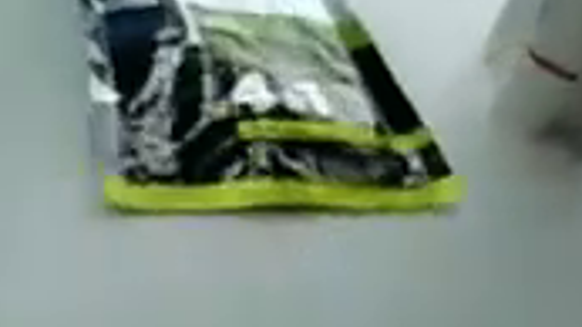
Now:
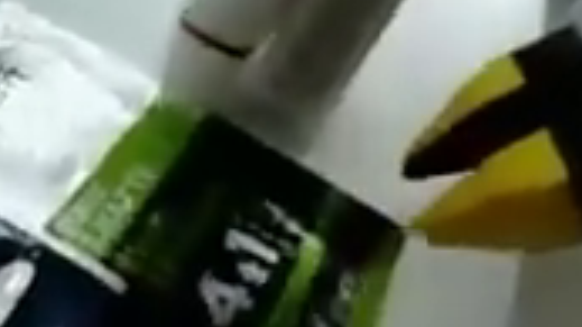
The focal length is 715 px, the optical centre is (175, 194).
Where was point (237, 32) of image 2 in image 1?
[574, 61]
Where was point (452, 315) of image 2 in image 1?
out of view
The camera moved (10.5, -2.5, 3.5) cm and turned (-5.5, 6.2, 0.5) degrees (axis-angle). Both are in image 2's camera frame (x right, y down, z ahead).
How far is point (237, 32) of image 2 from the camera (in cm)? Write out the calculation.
Same point in image 1: (574, 61)
Lens distortion: too large to triangulate
Depth ≈ 20.8 cm
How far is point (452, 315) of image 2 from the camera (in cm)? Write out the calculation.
Same point in image 1: out of view, so can't triangulate
Depth ≈ 22.1 cm
